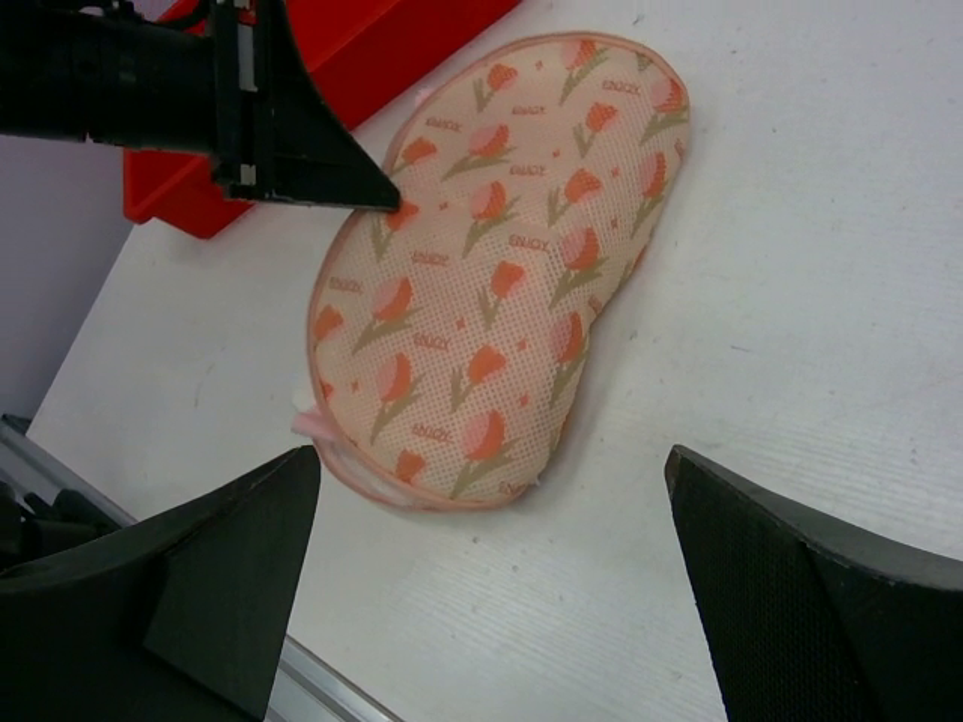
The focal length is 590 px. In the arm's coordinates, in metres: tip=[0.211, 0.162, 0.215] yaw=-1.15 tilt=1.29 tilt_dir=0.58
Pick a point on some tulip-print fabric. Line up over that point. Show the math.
Tulip-print fabric: pixel (456, 304)
Going straight down, the gripper lands at: (666, 527)
Offset right in the picture ≈ -0.093 m
Offset up in the picture ≈ 0.124 m
Picture right, in the arm's axes = (cos(yaw), sin(yaw)) = (cos(-1.15), sin(-1.15)) = (0.408, -0.913)
Picture up, in the arm's axes = (-sin(yaw), cos(yaw)) = (0.913, 0.408)
Move = offset right × picture right + offset up × picture up = -0.093 × (0.408, -0.913) + 0.124 × (0.913, 0.408) = (0.075, 0.136) m
Target = tip + move = (0.211, 0.162) + (0.075, 0.136) = (0.286, 0.298) m
Length of the move = √(0.075² + 0.136²) = 0.155 m
Lined up already (within 0.02 m)? 0.155 ≥ 0.02, so no
